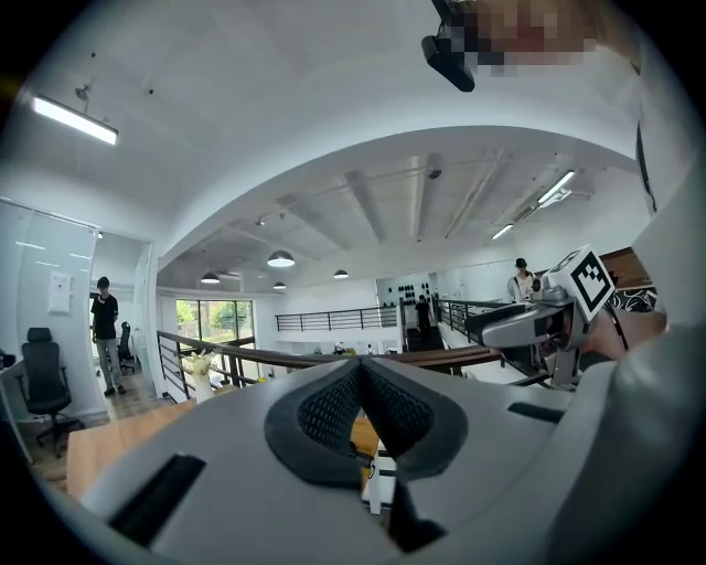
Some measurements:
The surface at <289, 302> appears at a camera distance of 7.6 m.
As for the surface at <235, 361> and the surface at <374, 235>, the farther away is the surface at <374, 235>.
Seen from the camera, the surface at <261, 163> lies at a depth of 1.1 m.
Measured from the camera, the surface at <374, 243> is 6.4 m away.
The surface at <474, 265> appears at a camera distance of 5.9 m.
In this image, the depth of the surface at <253, 319> is roughly 6.8 m.
distance from the surface at <261, 163> to the surface at <374, 235> is roughly 4.9 m
